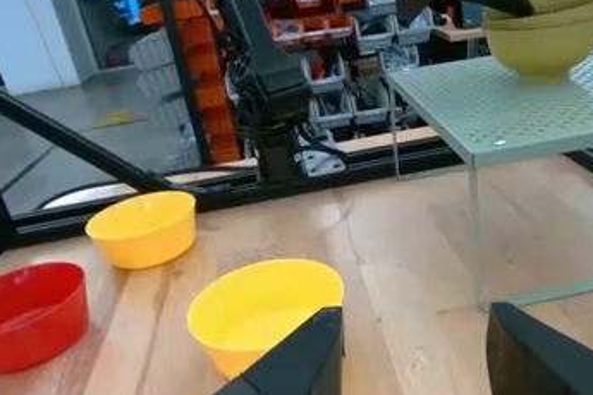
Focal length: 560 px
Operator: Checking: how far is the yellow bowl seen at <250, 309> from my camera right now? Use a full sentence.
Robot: In this image, the depth of the yellow bowl seen at <250, 309> is roughly 18.4 in.
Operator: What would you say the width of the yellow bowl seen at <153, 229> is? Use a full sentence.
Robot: Measured across, the yellow bowl seen at <153, 229> comes to 4.0 in.
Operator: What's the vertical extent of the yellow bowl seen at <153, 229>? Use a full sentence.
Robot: The yellow bowl seen at <153, 229> stands 1.8 in high.
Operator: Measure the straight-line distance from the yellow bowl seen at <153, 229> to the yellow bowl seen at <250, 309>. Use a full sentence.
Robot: The straight-line distance between the yellow bowl seen at <153, 229> and the yellow bowl seen at <250, 309> is 9.3 in.
